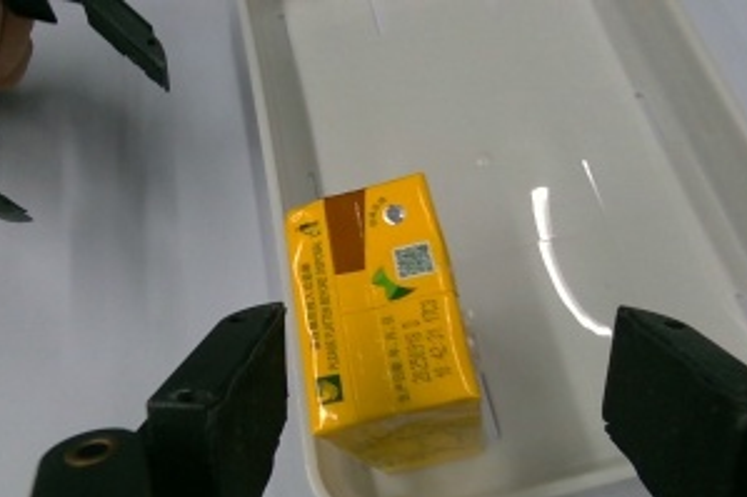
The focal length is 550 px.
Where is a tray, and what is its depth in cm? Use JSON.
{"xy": [555, 106], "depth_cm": 28.5}
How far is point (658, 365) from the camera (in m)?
0.08
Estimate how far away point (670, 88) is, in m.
0.27
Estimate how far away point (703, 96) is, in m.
0.24
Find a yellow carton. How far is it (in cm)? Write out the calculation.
Location: (393, 383)
Opposite edges: (300, 348), (459, 311)
Apparent size = sqrt((459 - 300)**2 + (348 - 311)**2) = 163 px
Actual size ~ 4.0 cm
Depth = focal length * actual size / apparent size = 550 * 4.0 / 163 = 13.5 cm
